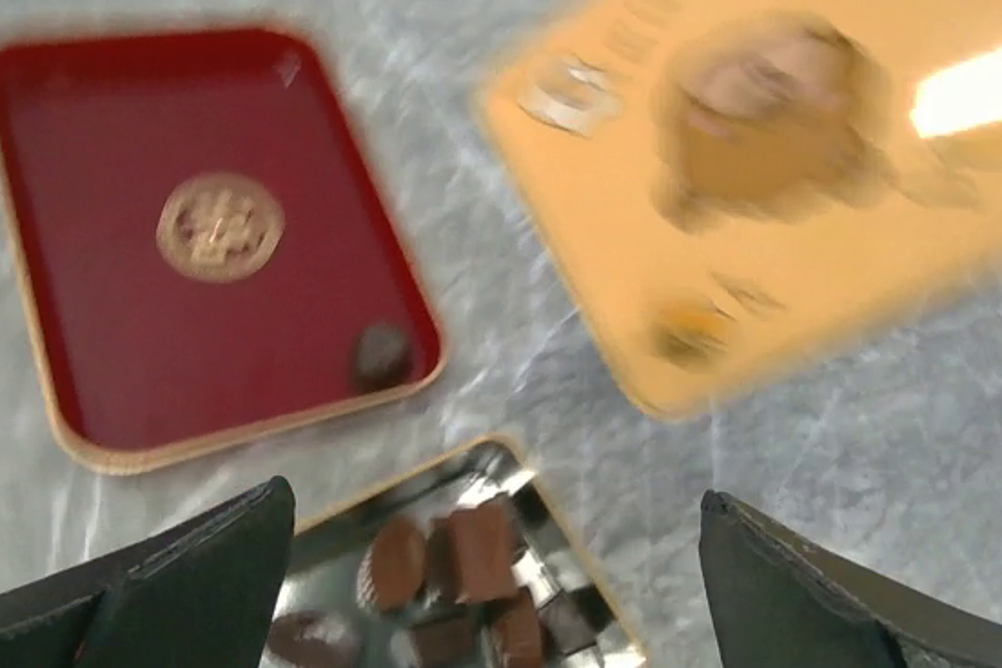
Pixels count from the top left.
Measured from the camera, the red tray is 32.7 cm away.
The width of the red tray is 16.6 cm.
